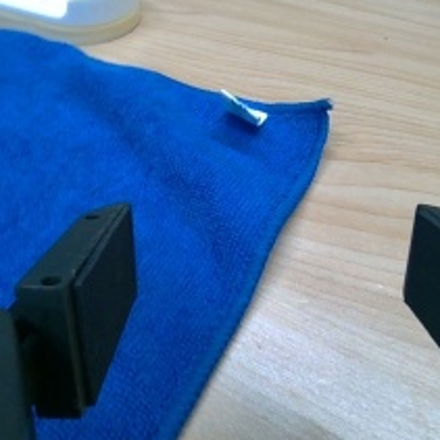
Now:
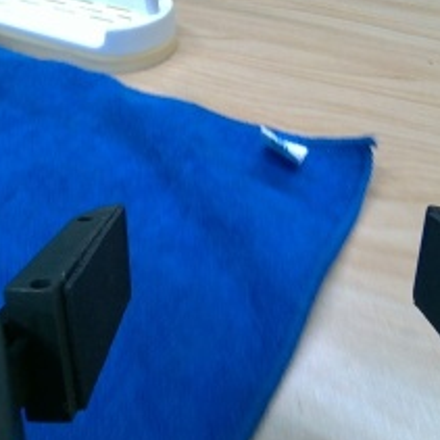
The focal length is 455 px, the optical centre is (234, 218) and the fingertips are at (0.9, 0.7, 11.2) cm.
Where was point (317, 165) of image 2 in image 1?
[276, 129]
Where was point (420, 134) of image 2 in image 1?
[374, 102]
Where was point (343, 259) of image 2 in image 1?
[299, 214]
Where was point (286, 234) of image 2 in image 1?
[246, 191]
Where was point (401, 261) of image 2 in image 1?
[355, 216]
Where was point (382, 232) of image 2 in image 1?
[337, 189]
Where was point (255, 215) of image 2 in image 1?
[216, 174]
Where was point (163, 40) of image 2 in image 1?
[126, 12]
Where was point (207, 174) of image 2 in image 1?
[169, 136]
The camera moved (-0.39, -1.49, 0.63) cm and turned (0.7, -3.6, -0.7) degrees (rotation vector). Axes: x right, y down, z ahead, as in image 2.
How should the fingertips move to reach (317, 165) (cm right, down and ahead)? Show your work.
Same point in image 1: (276, 129)
Lens distortion: small
Without the rotation = (276, 129) rotated by (-0.7, 3.6, 0.7) degrees = (306, 135)
Shift in y = 135 - 165 = -30 px
Pixels from centre = 135 - 218 = -83 px
Depth = (focal length × move down - pixels from centre × move ahead) / shift = (455 × (-1.49) - (-83) × 0.63) / (-30) = (-677.95 - (-52.29)) / (-30) = -625.66 / (-30) = 20.9 cm
Right of the camera = (x - centre x) × depth / focal length = (317 - 234) × 20.9 / 455 = 3.8 cm
Down from the camera = (y - centre y) × depth / focal length = (165 - 218) × 20.9 / 455 = -2.4 cm
Offset = (right, down, depth) - fingertips = (3.8, -2.4, 20.9) - (0.9, 0.7, 11.2) = (2.9, -3.1, 9.7) cm
If I closed now, would that point be between the fingertips? no
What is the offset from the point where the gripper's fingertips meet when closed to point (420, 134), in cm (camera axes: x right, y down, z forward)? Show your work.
Same point in image 1: (374, 102)
Lens distortion: small
Without the rotation = (374, 102) rotated by (-0.7, 3.6, 0.7) degrees = (407, 107)
Shift in y = 107 - 134 = -27 px
Pixels from centre = 107 - 218 = -111 px
Depth = (focal length × move down - pixels from centre × move ahead) / shift = (455 × (-1.49) - (-111) × 0.63) / (-27) = (-677.95 - (-69.93)) / (-27) = -608.02 / (-27) = 22.5 cm
Right of the camera = (x - centre x) × depth / focal length = (420 - 234) × 22.5 / 455 = 9.2 cm
Down from the camera = (y - centre y) × depth / focal length = (134 - 218) × 22.5 / 455 = -4.2 cm
Offset = (right, down, depth) - fingertips = (9.2, -4.2, 22.5) - (0.9, 0.7, 11.2) = (8.3, -4.9, 11.3) cm
If I closed now, would that point be between the fingertips? no
